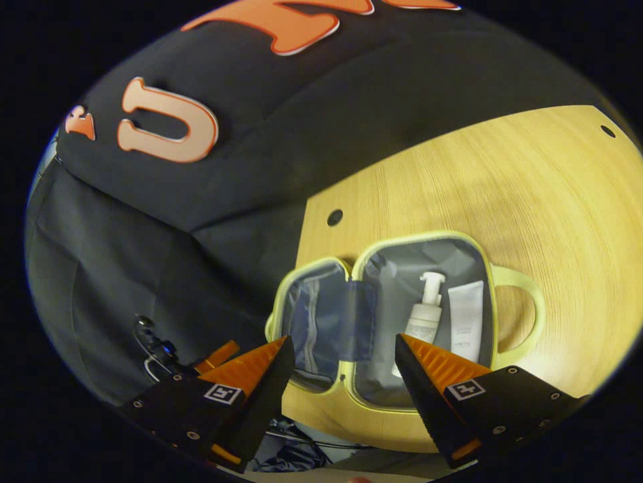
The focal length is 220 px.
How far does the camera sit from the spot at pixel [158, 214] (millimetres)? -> The depth is 487 mm.
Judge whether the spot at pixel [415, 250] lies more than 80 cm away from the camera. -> Nope.
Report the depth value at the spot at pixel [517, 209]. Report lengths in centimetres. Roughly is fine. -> Around 25 cm.
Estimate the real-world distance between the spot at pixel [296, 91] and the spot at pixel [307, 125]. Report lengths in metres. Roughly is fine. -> Somewhere around 0.09 m.
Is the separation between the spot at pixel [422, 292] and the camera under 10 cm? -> Nope.
